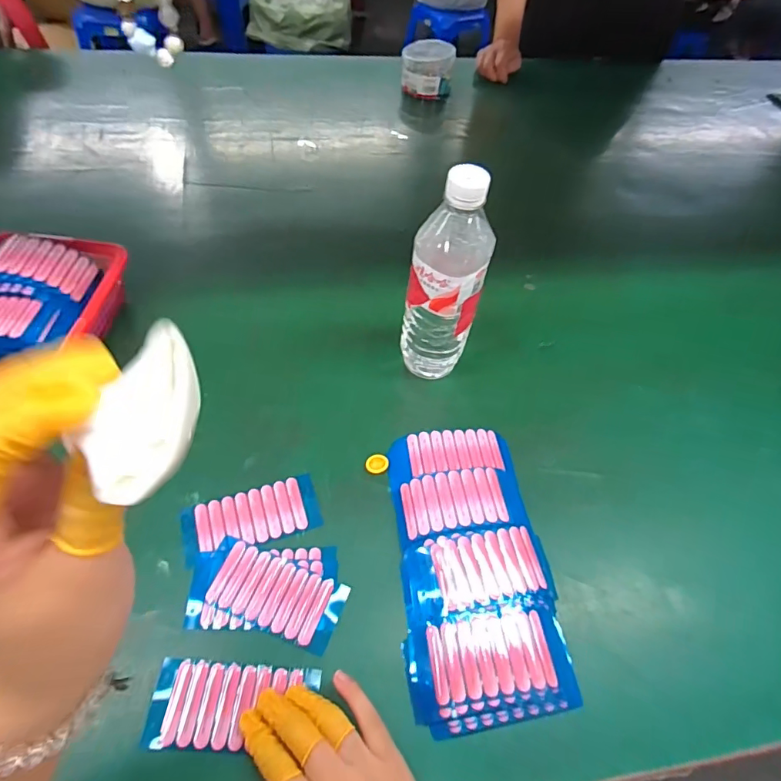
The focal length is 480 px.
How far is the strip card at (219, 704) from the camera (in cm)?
35.1
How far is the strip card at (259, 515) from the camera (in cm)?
43.4
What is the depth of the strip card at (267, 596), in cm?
39.3
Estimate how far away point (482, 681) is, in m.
0.35
